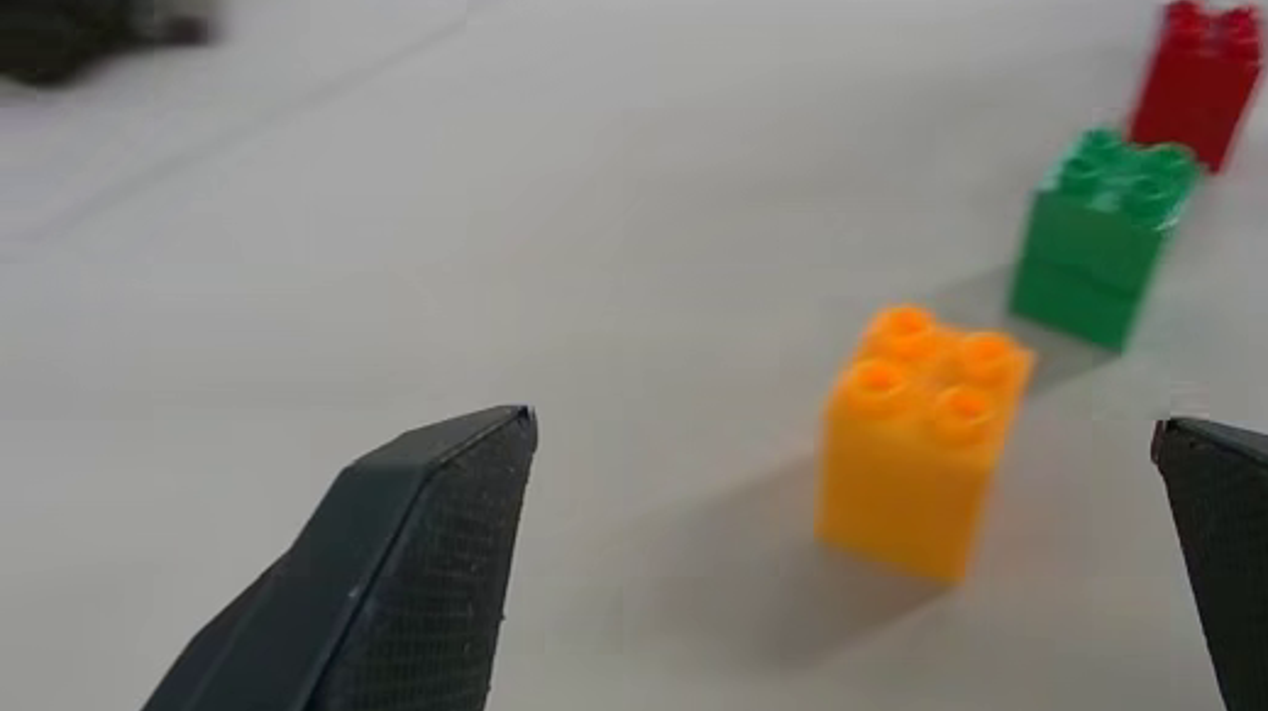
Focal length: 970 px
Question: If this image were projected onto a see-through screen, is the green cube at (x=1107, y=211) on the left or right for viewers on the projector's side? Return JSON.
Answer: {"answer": "right"}

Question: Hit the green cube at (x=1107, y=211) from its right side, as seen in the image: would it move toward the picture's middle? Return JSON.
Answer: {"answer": "yes"}

